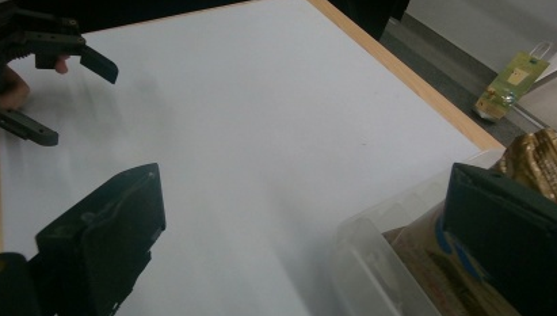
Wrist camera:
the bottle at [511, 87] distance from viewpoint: 1.222 m
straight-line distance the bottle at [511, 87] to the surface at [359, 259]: 1.435 m
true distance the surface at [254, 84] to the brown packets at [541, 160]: 0.338 m
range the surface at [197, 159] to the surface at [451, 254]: 0.256 m
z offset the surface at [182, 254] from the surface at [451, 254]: 0.112 m
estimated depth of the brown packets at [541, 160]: 0.115 m
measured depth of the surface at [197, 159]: 0.329 m
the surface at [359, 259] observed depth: 0.182 m
